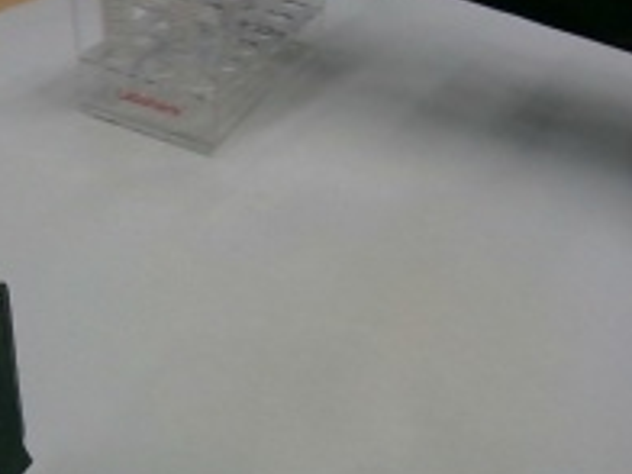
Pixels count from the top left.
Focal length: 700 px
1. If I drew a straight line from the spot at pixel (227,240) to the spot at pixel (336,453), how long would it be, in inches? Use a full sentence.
The spot at pixel (336,453) lies at a distance from the spot at pixel (227,240) of about 4.7 in.
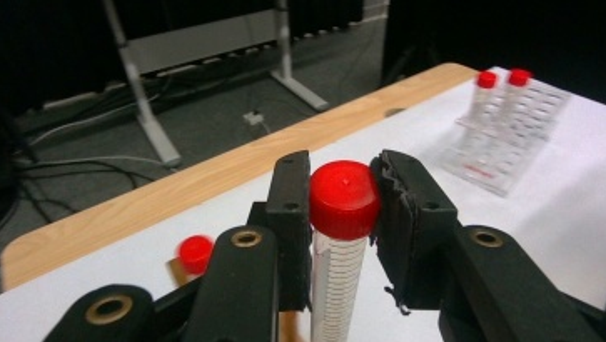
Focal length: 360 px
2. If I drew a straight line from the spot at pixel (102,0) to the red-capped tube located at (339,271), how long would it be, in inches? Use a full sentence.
The red-capped tube located at (339,271) lies at a distance from the spot at pixel (102,0) of about 63.1 in.
